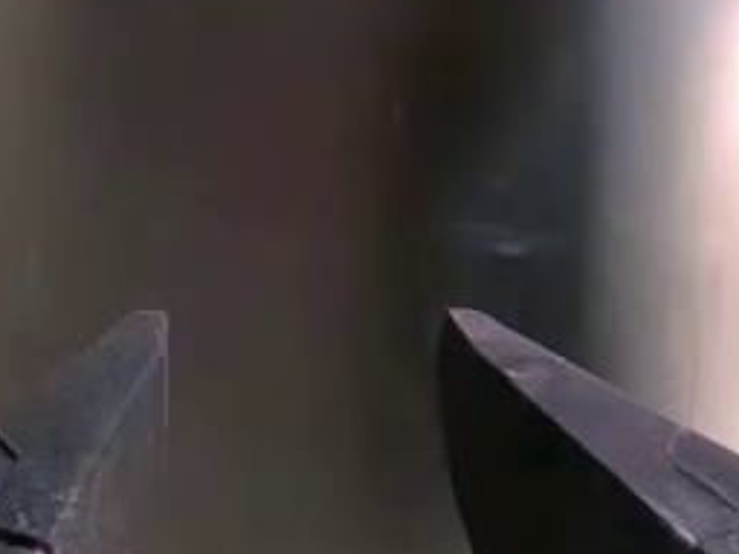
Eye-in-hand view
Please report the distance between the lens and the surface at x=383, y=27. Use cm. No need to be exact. 36
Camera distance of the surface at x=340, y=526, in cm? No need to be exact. 34
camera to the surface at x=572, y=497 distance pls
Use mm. 80
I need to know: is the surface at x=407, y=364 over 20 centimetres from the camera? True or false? true
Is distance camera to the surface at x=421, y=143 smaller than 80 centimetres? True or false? true
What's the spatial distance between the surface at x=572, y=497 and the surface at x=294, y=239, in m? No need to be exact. 0.27
